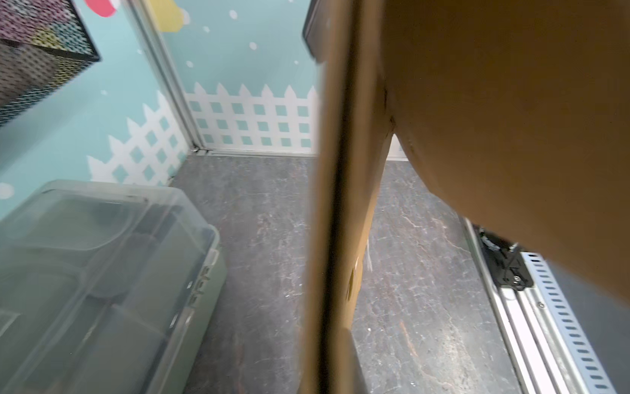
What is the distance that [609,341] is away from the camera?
1.229ft

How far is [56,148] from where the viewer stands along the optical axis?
445mm

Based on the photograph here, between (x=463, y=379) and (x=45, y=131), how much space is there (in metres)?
0.736

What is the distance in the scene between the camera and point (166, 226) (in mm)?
325

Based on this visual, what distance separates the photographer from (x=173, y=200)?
0.342 meters

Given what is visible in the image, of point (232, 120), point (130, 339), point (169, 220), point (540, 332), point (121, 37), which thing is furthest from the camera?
point (232, 120)

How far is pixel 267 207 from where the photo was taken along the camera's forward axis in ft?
1.988

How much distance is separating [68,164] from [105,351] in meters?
0.364

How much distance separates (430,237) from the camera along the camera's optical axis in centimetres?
52.5

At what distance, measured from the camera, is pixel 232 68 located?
25.86 inches

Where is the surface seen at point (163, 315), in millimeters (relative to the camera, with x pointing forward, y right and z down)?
(313, -179, 132)

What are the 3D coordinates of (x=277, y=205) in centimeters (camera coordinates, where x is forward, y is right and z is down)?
(60.9, -8.7, 1.9)

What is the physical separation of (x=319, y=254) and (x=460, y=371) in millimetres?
441

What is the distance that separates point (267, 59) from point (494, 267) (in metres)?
0.656

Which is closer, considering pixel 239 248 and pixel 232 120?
pixel 239 248

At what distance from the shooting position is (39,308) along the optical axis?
24.9 cm

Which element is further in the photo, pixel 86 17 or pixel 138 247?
pixel 86 17

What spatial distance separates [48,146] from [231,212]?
30.4 centimetres

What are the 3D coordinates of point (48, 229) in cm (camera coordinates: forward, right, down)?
(30.6, -29.8, 3.5)

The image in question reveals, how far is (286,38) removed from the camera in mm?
591

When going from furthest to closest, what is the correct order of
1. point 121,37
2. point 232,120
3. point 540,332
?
point 232,120 → point 121,37 → point 540,332

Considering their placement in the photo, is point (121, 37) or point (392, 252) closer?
point (392, 252)

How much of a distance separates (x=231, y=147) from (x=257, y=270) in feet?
1.500
